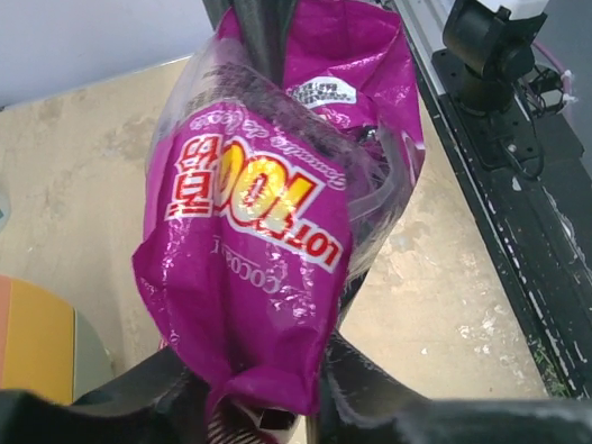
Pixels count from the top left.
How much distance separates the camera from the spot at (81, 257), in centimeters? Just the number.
56.1
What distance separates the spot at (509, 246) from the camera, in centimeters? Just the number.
47.0
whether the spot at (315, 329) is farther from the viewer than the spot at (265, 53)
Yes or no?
No.
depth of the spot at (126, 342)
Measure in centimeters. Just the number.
49.4
